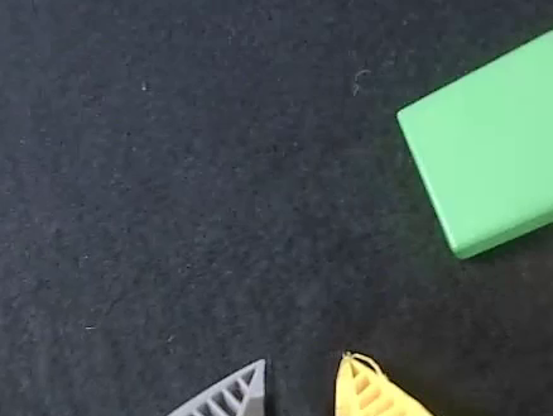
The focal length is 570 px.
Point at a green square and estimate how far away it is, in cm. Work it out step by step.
Position in the image: (515, 140)
Opposite edges: (474, 71), (550, 223)
Apparent size = √((550 - 474)² + (223 - 71)²) = 170 px
Physical size ≈ 3.6 cm
Depth = focal length × physical size / apparent size = 570 × 3.6 / 170 = 12.1 cm
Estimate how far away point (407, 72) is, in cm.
13.9
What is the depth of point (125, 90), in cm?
18.4
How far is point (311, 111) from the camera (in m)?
0.149
